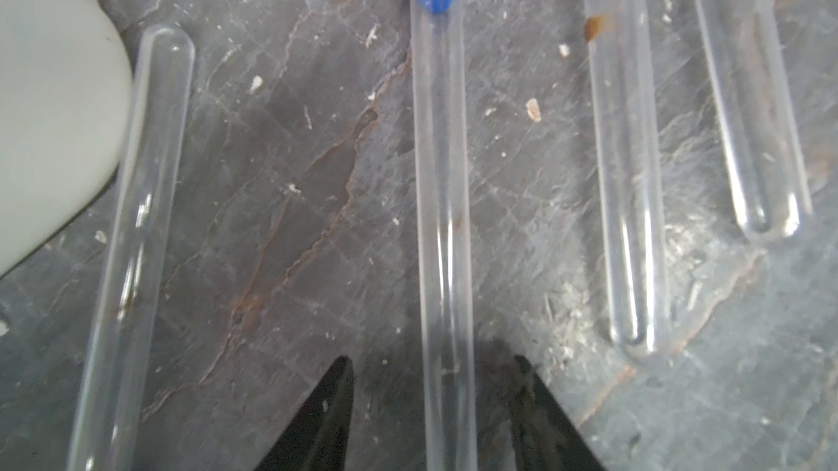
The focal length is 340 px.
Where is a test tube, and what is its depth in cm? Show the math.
Position in the image: (440, 170)
Endpoints: (417, 205), (468, 204)
Apparent size = sqrt((468 - 417)^2 + (205 - 204)^2) = 51 px
True size ≈ 1.5 cm
Distance from the camera = focal length * true size / apparent size = 340 * 1.5 / 51 = 10.0 cm
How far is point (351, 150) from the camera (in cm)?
10.5
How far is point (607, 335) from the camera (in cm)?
9.6
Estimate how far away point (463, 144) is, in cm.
10.2
